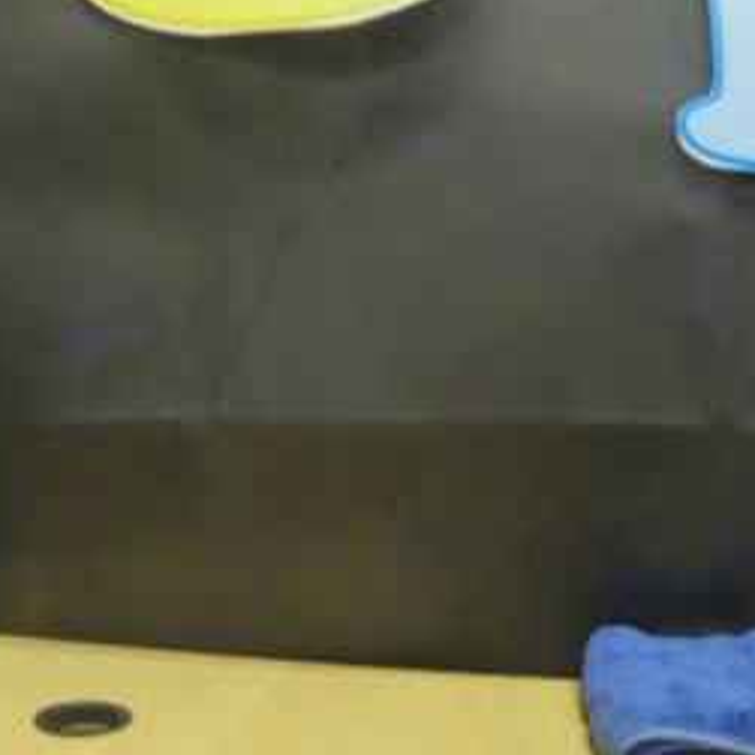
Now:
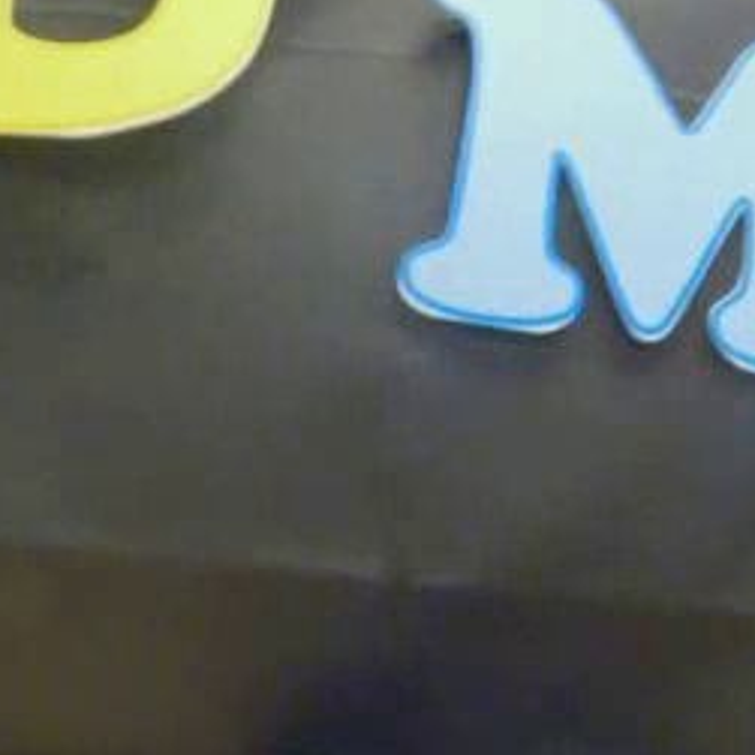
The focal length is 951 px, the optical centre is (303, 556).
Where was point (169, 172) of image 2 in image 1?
[426, 56]
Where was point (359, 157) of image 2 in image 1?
[608, 27]
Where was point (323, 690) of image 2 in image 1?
[655, 548]
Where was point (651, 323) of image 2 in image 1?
out of view
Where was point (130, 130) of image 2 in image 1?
[389, 15]
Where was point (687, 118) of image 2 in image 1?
out of view
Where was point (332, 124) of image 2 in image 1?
out of view
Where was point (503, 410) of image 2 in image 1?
out of view
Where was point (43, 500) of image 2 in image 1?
[359, 382]
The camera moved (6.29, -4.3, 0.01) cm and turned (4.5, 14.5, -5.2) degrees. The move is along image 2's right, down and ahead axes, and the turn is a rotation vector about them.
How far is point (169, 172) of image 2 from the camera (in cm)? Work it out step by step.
In image 1: (426, 56)
Lens distortion: too large to triangulate
Depth by eye ≈ 60.8 cm
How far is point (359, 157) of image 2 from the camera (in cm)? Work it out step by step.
In image 1: (608, 27)
Lens distortion: too large to triangulate
Depth by eye ≈ 61.4 cm
